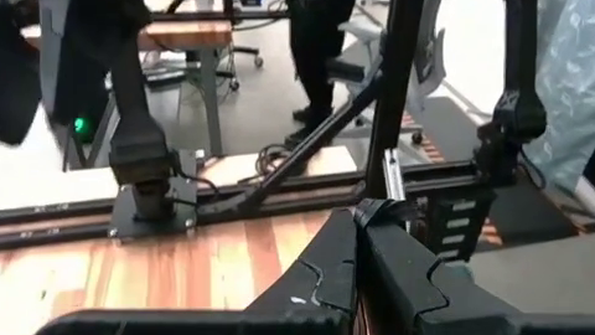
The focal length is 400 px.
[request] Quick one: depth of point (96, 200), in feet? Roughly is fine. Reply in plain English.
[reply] It's about 2 feet away.
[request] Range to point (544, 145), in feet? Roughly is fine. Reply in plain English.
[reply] Somewhere near 7 feet.
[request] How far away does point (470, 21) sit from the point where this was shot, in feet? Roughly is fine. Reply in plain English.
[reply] 11 feet, roughly.
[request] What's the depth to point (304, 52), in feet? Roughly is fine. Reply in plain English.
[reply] Its depth is about 7 feet.
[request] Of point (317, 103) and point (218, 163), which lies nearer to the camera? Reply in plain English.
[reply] That would be point (218, 163).
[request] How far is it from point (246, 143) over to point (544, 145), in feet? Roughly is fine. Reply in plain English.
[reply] Looks like 6 feet.
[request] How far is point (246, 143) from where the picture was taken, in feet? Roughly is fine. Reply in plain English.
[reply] Roughly 8 feet from the viewpoint.
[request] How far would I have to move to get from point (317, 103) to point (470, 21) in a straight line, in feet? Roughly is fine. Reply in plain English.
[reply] approx 7 feet
